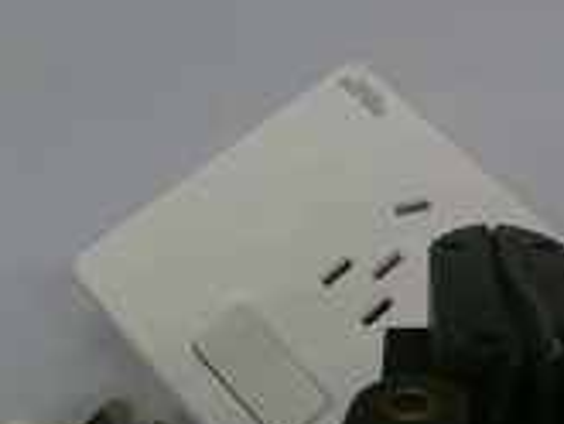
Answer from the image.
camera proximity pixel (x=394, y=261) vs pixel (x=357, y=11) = pixel (x=394, y=261)
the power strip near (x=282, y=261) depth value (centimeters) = 17
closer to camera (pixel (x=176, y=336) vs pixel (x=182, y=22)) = pixel (x=176, y=336)
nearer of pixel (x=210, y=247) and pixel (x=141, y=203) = pixel (x=210, y=247)
